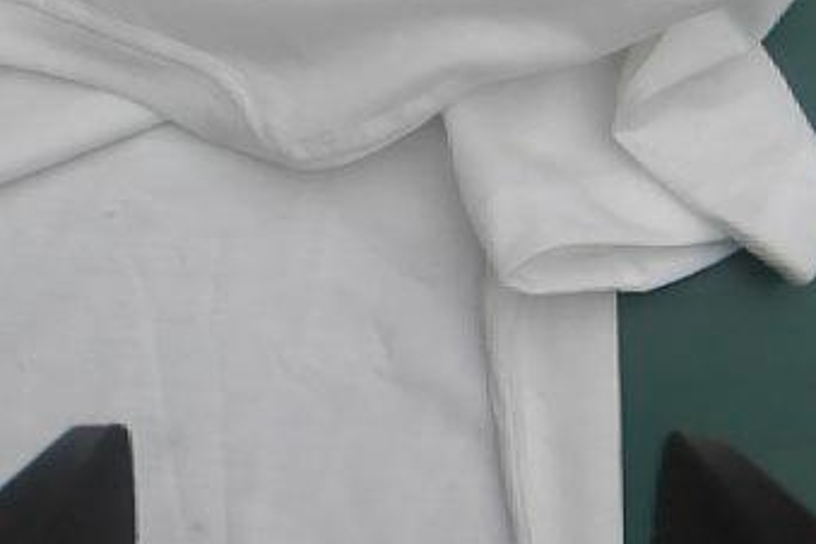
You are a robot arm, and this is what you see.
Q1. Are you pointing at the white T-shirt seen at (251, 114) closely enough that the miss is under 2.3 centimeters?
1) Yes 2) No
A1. 2) No

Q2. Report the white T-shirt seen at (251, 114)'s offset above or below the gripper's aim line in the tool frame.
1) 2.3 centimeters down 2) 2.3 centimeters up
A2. 1) 2.3 centimeters down

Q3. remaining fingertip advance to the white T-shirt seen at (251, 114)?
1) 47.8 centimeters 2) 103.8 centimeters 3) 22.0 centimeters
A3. 3) 22.0 centimeters

